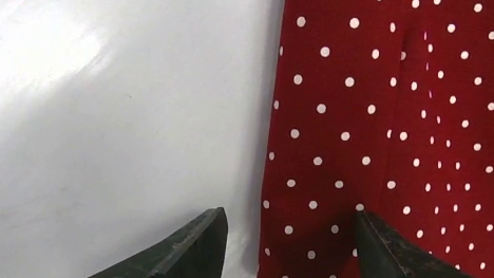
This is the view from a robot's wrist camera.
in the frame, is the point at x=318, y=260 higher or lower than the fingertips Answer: The point at x=318, y=260 is lower in the frame.
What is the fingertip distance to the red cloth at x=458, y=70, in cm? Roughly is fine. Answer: 8 cm in a straight line.
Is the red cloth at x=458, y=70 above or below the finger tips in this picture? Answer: The red cloth at x=458, y=70 appears above the finger tips in the picture.
